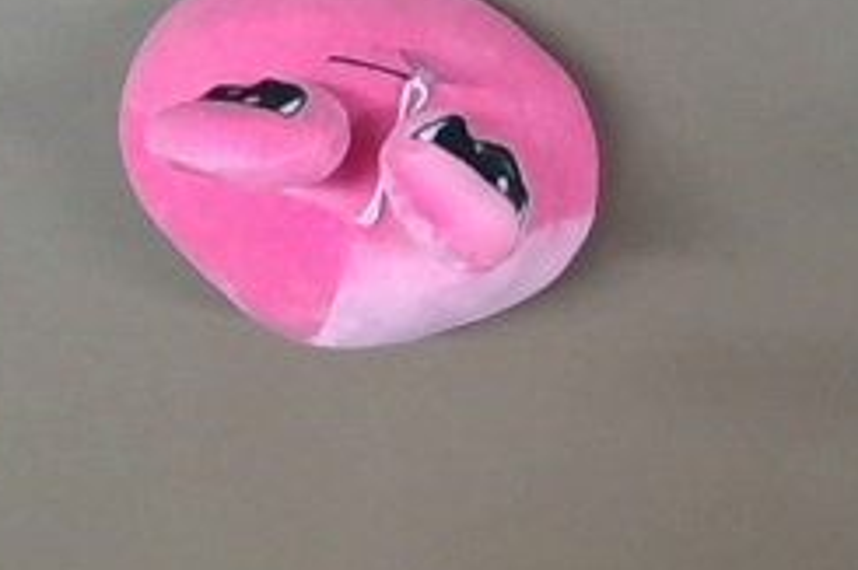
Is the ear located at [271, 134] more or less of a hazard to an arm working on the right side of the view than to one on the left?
Less.
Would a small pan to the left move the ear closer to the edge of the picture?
No.
